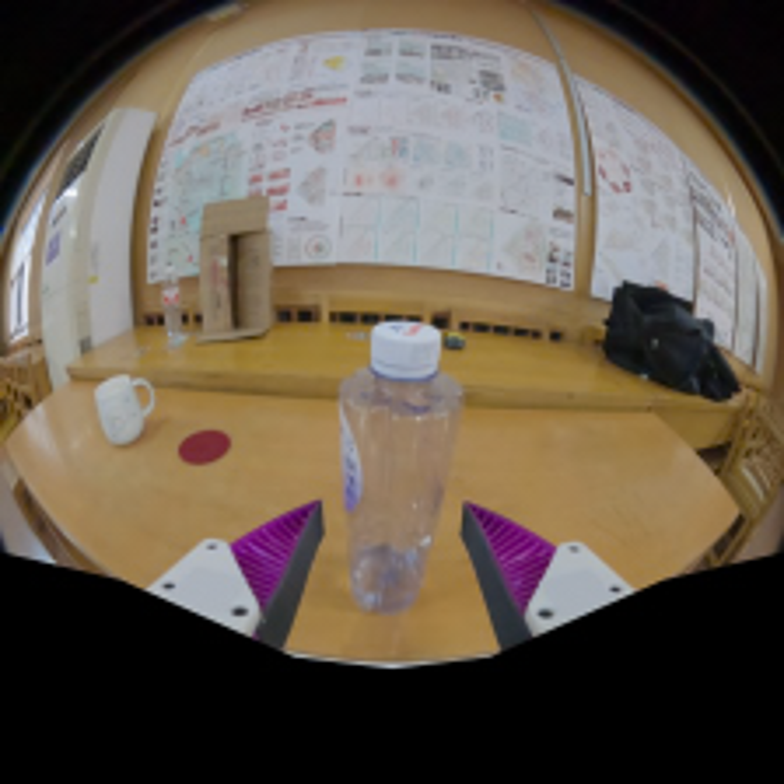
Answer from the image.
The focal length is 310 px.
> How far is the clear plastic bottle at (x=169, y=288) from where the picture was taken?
71.6 cm.
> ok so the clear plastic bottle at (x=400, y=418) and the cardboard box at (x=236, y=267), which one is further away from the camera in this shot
The cardboard box.
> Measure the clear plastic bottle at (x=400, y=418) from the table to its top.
22.8 cm.
